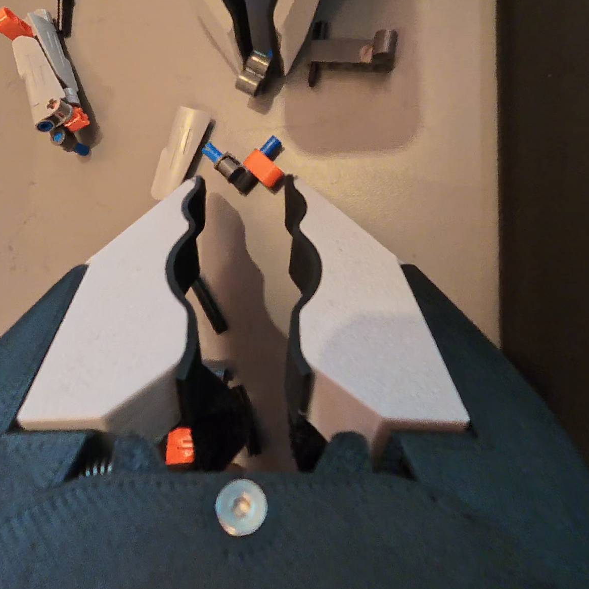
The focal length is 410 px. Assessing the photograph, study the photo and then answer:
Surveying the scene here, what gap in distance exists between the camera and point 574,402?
0.126m

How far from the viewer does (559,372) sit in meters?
0.127

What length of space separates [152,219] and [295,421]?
3.54 inches

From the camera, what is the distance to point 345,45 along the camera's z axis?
0.443 feet

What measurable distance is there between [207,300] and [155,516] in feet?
0.352

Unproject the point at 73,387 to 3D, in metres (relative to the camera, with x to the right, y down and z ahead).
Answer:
(-0.037, 0.015, 0.067)

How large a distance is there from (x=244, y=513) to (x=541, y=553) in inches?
1.40

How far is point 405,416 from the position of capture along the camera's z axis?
0.229 ft

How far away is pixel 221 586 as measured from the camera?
0.049 meters

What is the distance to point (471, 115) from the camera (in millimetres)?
139

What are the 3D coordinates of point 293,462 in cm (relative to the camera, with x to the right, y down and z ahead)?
(-0.2, 5.7, 16.0)

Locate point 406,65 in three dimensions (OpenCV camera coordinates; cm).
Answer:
(4.0, -8.3, 14.0)

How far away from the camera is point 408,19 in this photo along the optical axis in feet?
0.454

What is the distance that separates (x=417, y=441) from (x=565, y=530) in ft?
0.060

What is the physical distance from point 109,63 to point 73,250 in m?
0.085

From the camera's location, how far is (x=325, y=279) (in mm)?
91

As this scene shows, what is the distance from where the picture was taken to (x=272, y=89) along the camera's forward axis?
0.486ft
